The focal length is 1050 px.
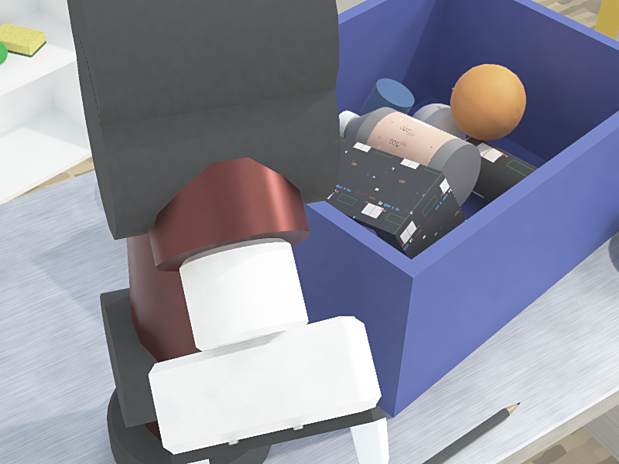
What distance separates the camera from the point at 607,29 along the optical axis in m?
2.548

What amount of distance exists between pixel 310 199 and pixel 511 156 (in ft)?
1.876

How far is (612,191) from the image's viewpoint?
1007 mm

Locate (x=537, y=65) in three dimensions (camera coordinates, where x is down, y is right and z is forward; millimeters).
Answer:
(-176, 241, 1108)

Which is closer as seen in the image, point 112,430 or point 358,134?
point 112,430

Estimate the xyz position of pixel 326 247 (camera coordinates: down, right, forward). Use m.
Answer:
(0.013, 0.014, 0.849)

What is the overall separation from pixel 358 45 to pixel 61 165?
62.20 inches

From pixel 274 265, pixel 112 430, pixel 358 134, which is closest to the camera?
pixel 274 265

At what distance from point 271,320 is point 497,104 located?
2.003ft

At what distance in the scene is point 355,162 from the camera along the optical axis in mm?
915

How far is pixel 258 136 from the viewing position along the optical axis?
0.495 metres

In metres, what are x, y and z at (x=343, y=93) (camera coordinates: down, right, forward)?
(-0.147, 0.037, 1.112)

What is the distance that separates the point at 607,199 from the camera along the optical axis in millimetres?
1008

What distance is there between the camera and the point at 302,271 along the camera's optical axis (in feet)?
2.928

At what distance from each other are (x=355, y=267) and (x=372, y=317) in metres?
0.046

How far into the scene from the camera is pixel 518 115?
1065 millimetres

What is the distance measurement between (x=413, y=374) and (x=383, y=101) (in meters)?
0.291

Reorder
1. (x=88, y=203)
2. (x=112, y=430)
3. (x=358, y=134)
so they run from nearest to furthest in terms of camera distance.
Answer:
1. (x=112, y=430)
2. (x=358, y=134)
3. (x=88, y=203)

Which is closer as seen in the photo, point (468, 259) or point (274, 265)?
point (274, 265)

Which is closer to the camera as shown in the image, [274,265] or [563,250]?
[274,265]

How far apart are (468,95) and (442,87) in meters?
0.177

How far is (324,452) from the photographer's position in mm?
869

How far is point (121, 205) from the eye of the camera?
491 mm
